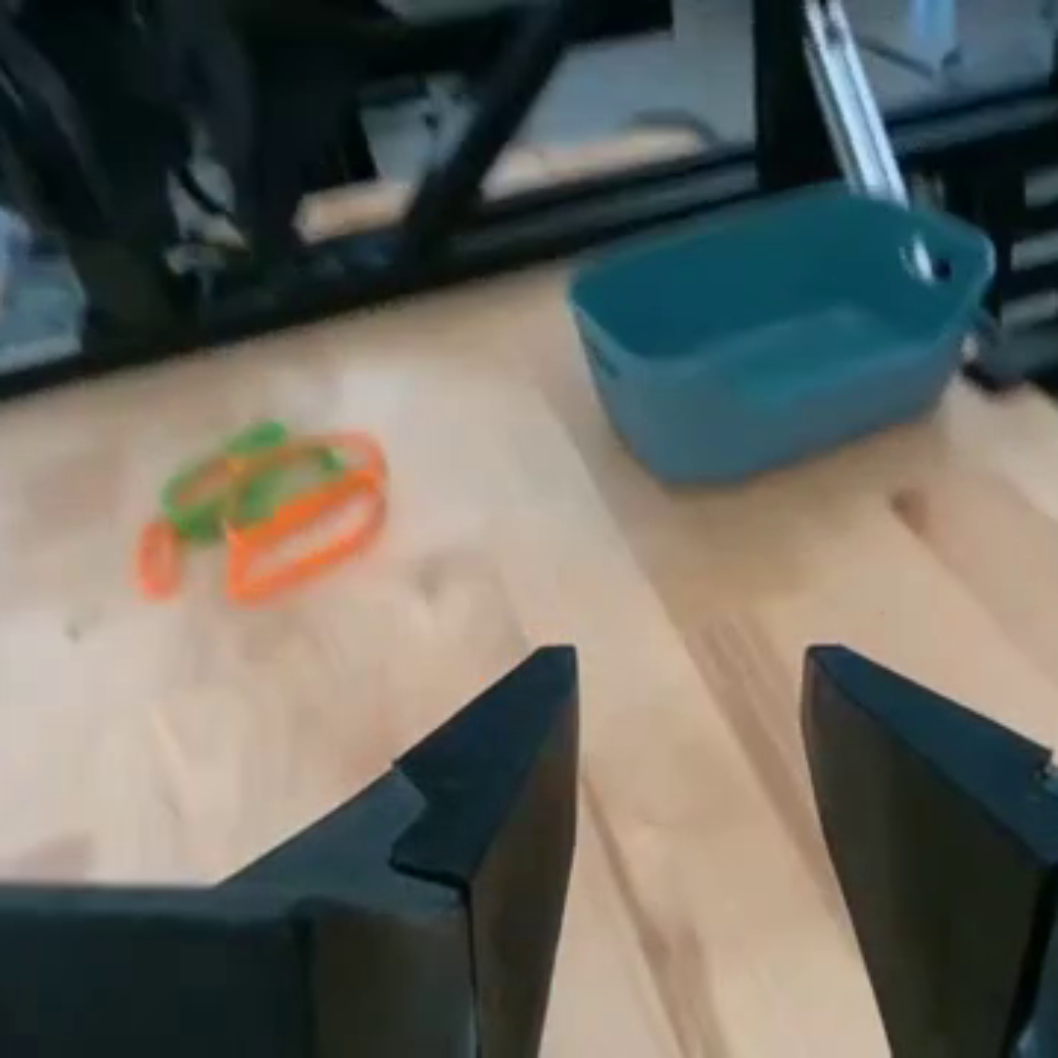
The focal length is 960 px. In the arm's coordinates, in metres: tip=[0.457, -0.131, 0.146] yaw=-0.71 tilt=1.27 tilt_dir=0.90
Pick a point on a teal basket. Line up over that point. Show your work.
Teal basket: at (780, 321)
Going straight down, the gripper lands: below the picture
Gap right in the picture ≈ 0.054 m
Gap up in the picture ≈ 0.331 m
Picture right, in the arm's axes = (cos(yaw), sin(yaw)) = (cos(-0.71), sin(-0.71)) = (0.758, -0.652)
Picture up, in the arm's axes = (-sin(yaw), cos(yaw)) = (0.652, 0.758)
Move = gap right · picture right + gap up · picture up = 0.054 · (0.758, -0.652) + 0.331 · (0.652, 0.758) = (0.257, 0.216) m
Goal = tip + move = (0.457, -0.131) + (0.257, 0.216) = (0.714, 0.085) m
Length of the move = √(0.257² + 0.216²) = 0.336 m
Lined up already (within 0.02 m)? 0.336 ≥ 0.02, so no
